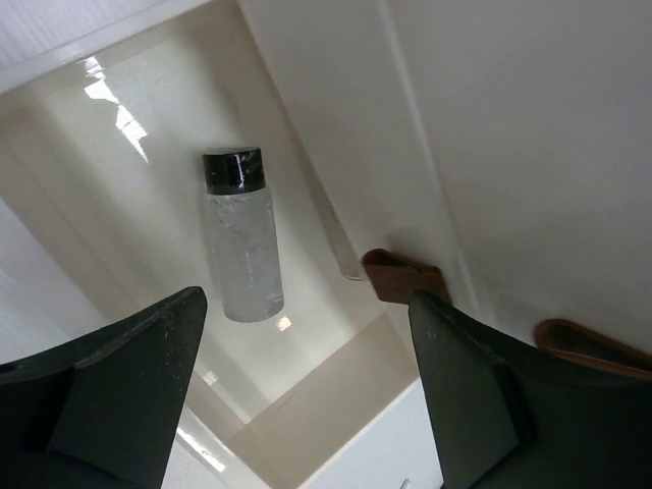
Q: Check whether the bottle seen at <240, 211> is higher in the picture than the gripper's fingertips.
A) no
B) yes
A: B
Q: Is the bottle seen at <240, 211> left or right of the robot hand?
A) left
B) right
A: A
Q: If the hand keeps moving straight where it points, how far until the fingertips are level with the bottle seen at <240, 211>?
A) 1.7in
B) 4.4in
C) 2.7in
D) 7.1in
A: C
